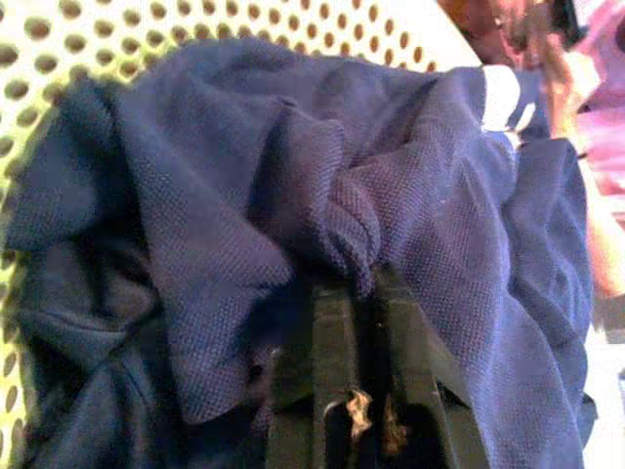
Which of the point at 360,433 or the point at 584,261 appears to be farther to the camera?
the point at 584,261

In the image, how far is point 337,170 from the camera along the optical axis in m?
0.101

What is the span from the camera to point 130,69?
0.136m

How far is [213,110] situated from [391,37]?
123mm

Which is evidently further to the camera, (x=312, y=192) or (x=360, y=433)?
(x=312, y=192)

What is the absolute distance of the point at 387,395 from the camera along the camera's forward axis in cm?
6.5

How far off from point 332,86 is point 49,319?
11.7cm

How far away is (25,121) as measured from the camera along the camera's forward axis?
0.383 feet

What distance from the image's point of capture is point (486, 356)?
0.320ft

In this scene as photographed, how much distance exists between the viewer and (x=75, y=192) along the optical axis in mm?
105

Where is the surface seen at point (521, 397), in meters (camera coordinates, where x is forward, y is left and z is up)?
(0.117, -0.063, -0.050)

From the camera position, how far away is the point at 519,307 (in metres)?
0.140

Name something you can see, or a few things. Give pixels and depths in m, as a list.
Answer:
- navy shirt [245, 195]: 0.107 m

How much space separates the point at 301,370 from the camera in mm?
68

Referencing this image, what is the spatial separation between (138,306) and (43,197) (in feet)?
0.123

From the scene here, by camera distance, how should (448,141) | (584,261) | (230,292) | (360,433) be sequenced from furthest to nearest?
(584,261)
(448,141)
(230,292)
(360,433)

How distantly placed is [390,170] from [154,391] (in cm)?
8.3

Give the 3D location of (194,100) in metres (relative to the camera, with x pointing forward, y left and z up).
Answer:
(0.113, 0.033, 0.037)
